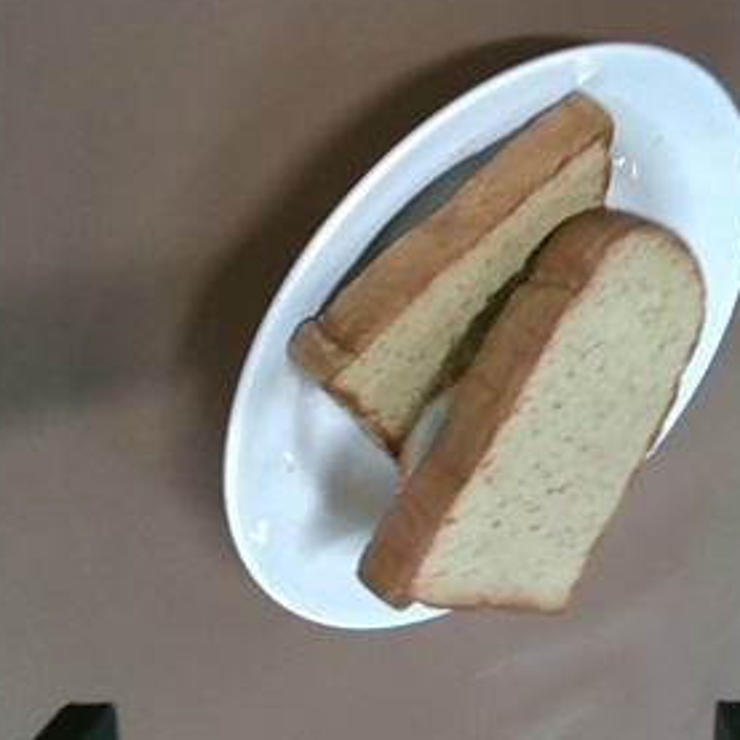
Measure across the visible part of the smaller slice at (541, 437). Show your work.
Real span ≈ 13.8 cm
Edges: (450, 608), (656, 224)
Span in the image = √((656 - 450)² + (608 - 224)²) = 436 px
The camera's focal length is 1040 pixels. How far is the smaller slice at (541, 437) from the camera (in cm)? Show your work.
Distance from the camera = focal length · real span / span in the image = 1040 · 13.8 / 436 = 32.9 cm
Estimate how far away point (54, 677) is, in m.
0.322
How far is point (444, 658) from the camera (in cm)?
47.9
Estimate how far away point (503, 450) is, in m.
0.315
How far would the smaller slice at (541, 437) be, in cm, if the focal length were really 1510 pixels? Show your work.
Distance from the camera = focal length · real span / span in the image = 1510 · 13.8 / 436 = 47.8 cm
